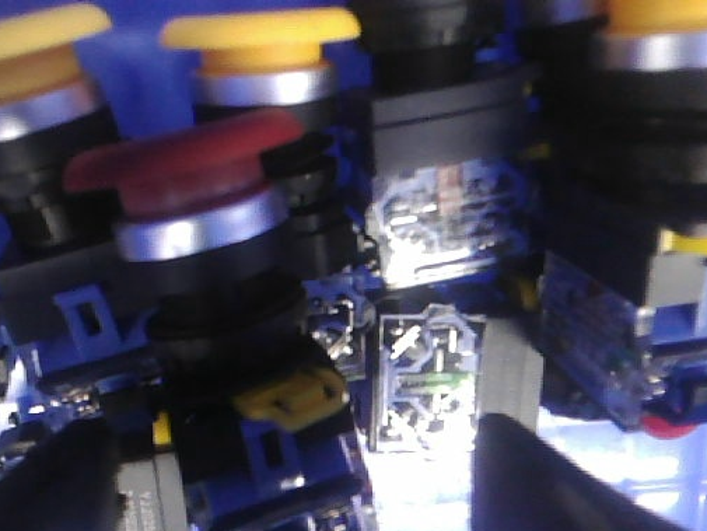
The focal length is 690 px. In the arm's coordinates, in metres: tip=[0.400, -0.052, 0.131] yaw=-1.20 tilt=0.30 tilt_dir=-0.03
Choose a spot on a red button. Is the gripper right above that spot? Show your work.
Red button: pixel (189, 156)
Where the gripper would land: (276, 484)
Error right in the image ≈ -0.018 m
Error up in the image ≈ 0.056 m
Image right, in the arm's axes = (cos(yaw), sin(yaw)) = (cos(-1.20), sin(-1.20)) = (0.362, -0.932)
Image up, in the arm's axes = (-sin(yaw), cos(yaw)) = (0.932, 0.362)
Move = error right × image right + error up × image up = -0.018 × (0.362, -0.932) + 0.056 × (0.932, 0.362) = (0.046, 0.037) m
Goal = tip + move = (0.400, -0.052) + (0.046, 0.037) = (0.446, -0.015) m
Distance to move = √(0.046² + 0.037²) = 0.059 m
Lined up (within 0.02 m)? 0.059 ≥ 0.02, so no
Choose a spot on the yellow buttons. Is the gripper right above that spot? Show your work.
Yellow buttons: pixel (259, 34)
Where the gripper would land: (276, 484)
Error right in the image ≈ -0.007 m
Error up in the image ≈ 0.080 m
Image right, in the arm's axes = (cos(yaw), sin(yaw)) = (cos(-1.20), sin(-1.20)) = (0.362, -0.932)
Image up, in the arm's axes = (-sin(yaw), cos(yaw)) = (0.932, 0.362)
Move = error right × image right + error up × image up = -0.007 × (0.362, -0.932) + 0.080 × (0.932, 0.362) = (0.072, 0.035) m
Goal = tip + move = (0.400, -0.052) + (0.072, 0.035) = (0.472, -0.017) m
Distance to move = √(0.072² + 0.035²) = 0.080 m
Lined up (within 0.02 m)? 0.080 ≥ 0.02, so no
